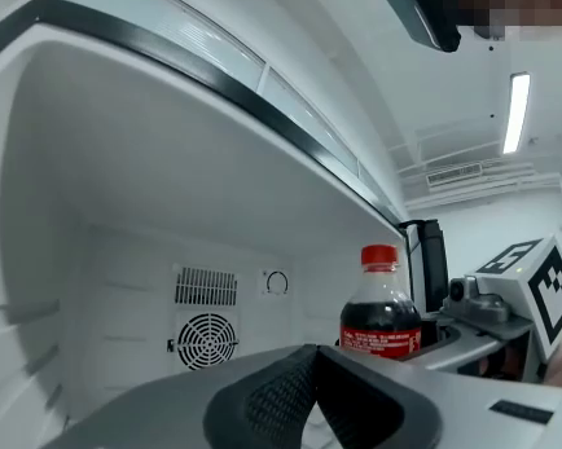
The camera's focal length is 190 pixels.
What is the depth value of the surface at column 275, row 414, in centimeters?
That's 5.9 cm.
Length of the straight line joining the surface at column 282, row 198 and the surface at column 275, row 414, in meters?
Best guess: 0.137 m.
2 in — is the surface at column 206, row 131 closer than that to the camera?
Nope.
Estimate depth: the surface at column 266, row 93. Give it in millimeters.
972 mm, roughly.
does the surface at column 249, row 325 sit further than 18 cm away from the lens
Yep.
